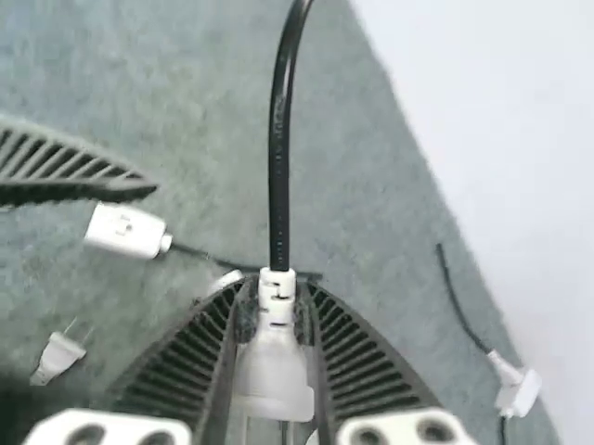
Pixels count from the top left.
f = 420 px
> Checking: how far is the spot at pixel column 391, row 69 from my camera right now in cm? Digits only.
48.9
> Which is nearer in depth, the spot at pixel column 511, row 311 or the spot at pixel column 169, row 203?
spot at pixel column 169, row 203
> How far is the spot at pixel column 224, row 91 from me, looking through this camera in cm? Digits only.
38.9
> Is the spot at pixel column 170, row 41 further away from the camera than the spot at pixel column 11, row 225? Yes or no?
Yes.
> What's the distance to the spot at pixel column 569, row 35 from the camera position in cm? Digits only.
33.7
> Give the 3D distance separating the spot at pixel column 224, row 91 and the spot at pixel column 511, row 311. Measure in cm. Digits only.
38.0
> What's the spatial distance between the spot at pixel column 569, row 35 and the spot at pixel column 11, row 225 in cm? Digits only.
44.2
